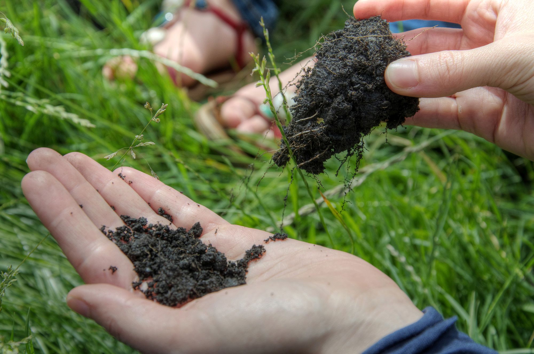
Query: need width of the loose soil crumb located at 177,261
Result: It's about 4.2 cm across.
